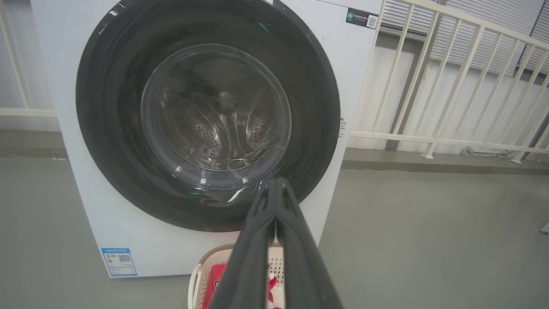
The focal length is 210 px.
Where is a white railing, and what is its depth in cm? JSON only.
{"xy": [504, 131], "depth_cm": 169.2}
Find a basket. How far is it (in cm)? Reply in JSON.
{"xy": [216, 256], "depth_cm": 53.6}
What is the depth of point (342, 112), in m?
0.47
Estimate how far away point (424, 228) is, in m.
0.90
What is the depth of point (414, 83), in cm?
149.3
